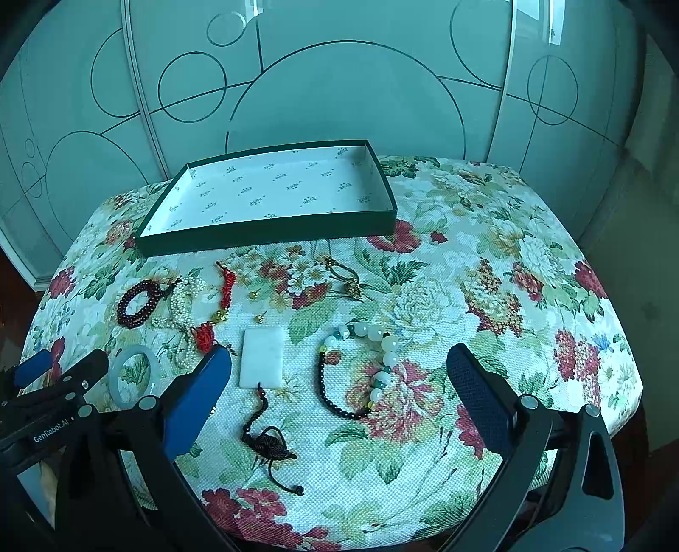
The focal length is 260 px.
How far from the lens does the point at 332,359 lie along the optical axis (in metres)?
0.203

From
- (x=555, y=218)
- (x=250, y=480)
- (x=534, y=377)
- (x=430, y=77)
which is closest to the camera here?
(x=250, y=480)

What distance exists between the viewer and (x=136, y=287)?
24.1 centimetres

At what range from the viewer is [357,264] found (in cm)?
26.9

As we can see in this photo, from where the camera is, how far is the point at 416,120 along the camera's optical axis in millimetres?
429

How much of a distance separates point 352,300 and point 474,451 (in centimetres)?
17.1

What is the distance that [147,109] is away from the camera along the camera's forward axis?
0.340m

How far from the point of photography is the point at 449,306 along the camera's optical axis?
23.1cm

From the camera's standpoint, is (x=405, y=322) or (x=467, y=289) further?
(x=467, y=289)

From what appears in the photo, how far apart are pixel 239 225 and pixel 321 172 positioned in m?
0.187

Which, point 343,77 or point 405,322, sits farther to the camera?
point 343,77

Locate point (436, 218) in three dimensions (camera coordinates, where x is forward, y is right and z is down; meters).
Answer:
(0.317, 0.124, -0.071)

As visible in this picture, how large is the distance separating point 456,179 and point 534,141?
1.145 feet

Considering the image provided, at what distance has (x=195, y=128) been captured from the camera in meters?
0.404

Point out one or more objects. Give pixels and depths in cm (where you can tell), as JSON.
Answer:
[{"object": "empty green box", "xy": [272, 232], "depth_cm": 27.8}, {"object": "pearl string", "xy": [183, 306]}, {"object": "cord", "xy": [350, 283]}, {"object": "pale jade bangle", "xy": [135, 374]}, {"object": "red knot charm", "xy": [224, 293], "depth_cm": 23.9}, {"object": "white-and-black bead bracelet", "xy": [361, 370]}]

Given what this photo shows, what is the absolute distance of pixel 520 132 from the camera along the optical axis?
0.444 meters

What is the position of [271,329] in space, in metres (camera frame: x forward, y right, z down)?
(0.218, -0.059, 0.048)

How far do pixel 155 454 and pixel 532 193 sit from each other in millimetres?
566
